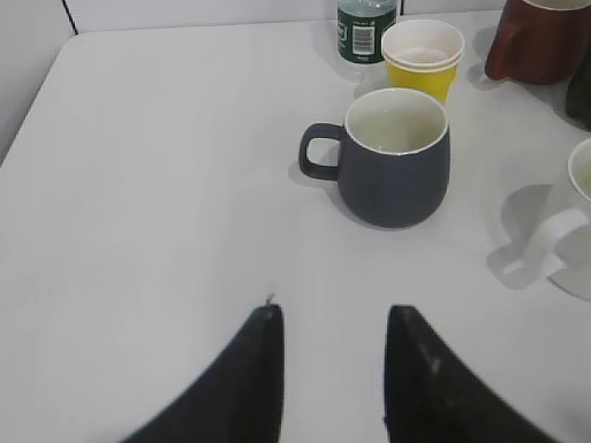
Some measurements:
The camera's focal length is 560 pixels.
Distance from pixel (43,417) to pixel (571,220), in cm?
~34.4 centimetres
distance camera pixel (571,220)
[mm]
~334 millimetres
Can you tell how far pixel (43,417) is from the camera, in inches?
~14.4 inches
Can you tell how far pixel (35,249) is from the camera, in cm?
~45.6 centimetres
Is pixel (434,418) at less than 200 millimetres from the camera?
Yes
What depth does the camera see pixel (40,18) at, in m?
~0.615 metres
